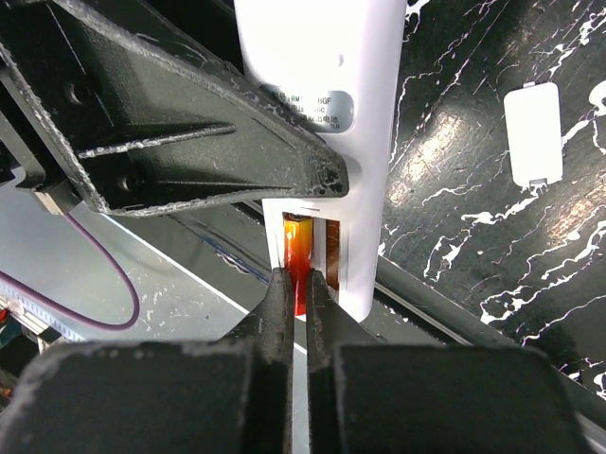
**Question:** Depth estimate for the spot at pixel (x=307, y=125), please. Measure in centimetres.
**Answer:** 10.3 cm.

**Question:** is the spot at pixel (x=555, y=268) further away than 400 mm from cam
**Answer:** No.

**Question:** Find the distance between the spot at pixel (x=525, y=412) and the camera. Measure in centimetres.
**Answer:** 3.1 cm.

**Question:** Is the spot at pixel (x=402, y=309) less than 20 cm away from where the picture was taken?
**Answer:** No.

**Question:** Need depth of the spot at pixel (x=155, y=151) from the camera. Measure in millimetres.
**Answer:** 120 mm.

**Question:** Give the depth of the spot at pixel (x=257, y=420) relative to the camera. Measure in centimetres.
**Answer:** 4.4 cm.

